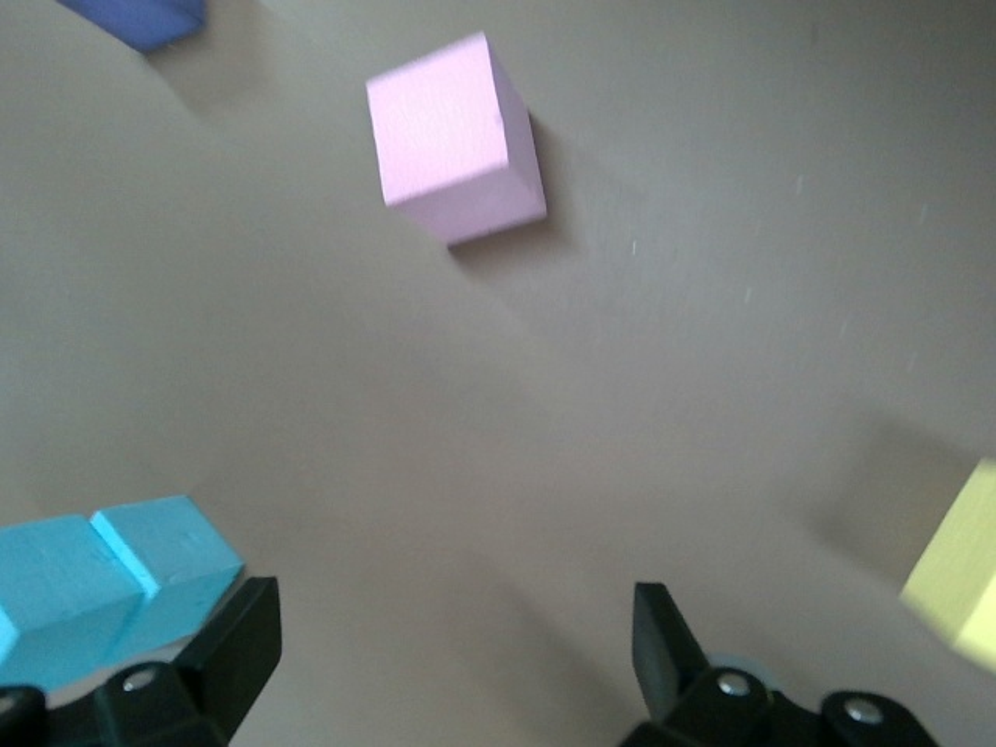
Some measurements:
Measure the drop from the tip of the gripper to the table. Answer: The drop is 13.9 centimetres.
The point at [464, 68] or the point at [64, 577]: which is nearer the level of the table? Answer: It's the point at [464, 68].
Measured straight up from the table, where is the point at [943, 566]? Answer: Its height is 5.0 centimetres.
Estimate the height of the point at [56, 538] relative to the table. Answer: Its height is 8.2 centimetres.
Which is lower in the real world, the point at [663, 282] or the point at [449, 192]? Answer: The point at [663, 282] is lower.
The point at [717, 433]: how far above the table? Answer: Its height is 0.0 centimetres.
